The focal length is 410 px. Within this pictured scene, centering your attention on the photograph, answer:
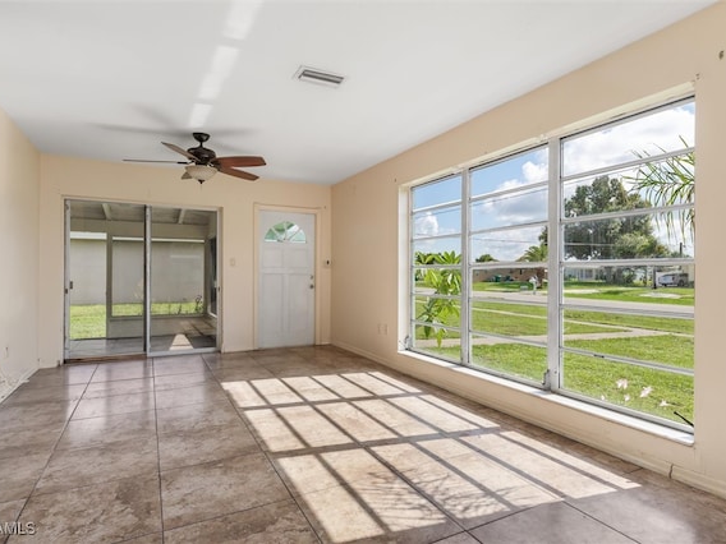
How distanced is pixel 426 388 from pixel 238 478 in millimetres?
2317

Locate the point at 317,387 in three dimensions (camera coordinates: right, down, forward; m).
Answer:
(-0.47, 1.20, 4.26)

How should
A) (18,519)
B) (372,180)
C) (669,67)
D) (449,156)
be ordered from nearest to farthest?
(18,519)
(669,67)
(449,156)
(372,180)

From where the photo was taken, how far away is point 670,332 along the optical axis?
269 cm

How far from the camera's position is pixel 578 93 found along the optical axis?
3026 millimetres

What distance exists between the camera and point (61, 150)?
4.92 metres

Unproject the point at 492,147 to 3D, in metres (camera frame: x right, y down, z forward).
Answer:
(1.17, -1.12, 3.74)

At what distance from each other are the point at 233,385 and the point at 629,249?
3.77 meters

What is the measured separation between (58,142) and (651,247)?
583cm

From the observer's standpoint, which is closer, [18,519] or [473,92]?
[18,519]

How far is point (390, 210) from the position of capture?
5.27m

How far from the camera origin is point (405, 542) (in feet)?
5.99

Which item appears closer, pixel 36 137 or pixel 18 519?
pixel 18 519

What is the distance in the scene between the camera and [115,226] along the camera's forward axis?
587 cm

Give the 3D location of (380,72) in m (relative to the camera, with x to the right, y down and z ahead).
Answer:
(0.13, -1.49, 3.08)

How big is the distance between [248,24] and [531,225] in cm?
262

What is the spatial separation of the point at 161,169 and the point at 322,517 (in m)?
5.24

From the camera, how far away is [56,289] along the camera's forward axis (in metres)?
5.16

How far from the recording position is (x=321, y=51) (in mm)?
2797

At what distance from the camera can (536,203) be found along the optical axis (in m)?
3.54

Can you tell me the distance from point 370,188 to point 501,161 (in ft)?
7.30

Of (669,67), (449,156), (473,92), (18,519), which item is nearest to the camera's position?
(18,519)

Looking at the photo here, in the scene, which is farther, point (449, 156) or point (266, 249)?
point (266, 249)
